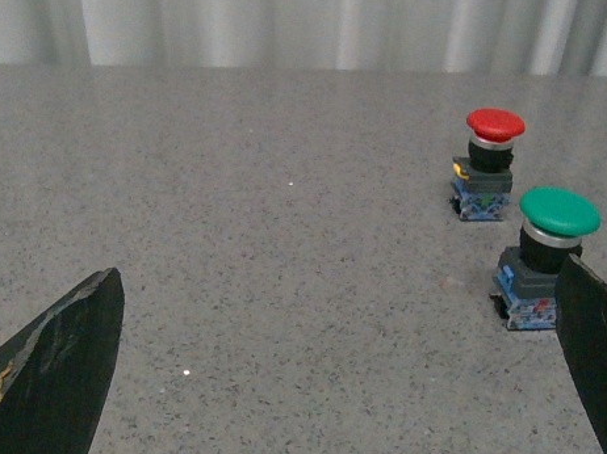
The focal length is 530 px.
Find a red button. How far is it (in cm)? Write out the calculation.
Location: (494, 123)
Opposite edges: (467, 118), (523, 132)
Span in pixels = √((523 − 467)² + (132 − 118)²) = 58 px
Physical span ≈ 3.7 cm
Distance from the camera = focal length × physical span / span in pixels = 530 × 3.7 / 58 = 33.8 cm
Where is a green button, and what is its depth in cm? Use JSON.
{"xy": [555, 209], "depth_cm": 26.2}
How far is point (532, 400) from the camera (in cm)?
24.9
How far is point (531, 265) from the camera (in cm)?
27.4
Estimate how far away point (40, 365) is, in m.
0.072
